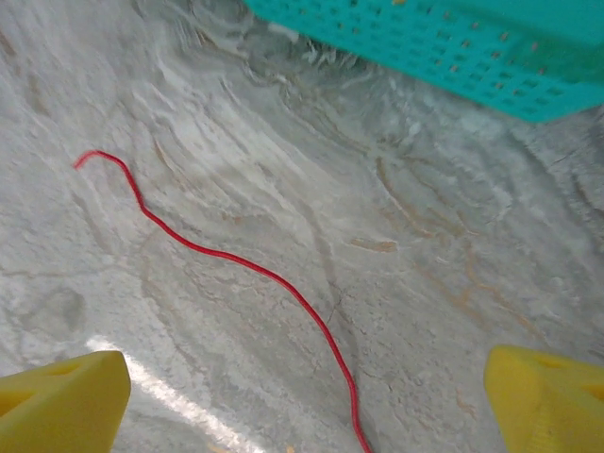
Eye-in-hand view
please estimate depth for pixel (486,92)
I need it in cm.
18.6

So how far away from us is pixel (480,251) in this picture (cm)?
19.3

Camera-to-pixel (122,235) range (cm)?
21.3

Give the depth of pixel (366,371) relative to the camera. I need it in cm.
18.6

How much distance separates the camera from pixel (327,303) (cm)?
19.5

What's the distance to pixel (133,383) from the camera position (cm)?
19.6

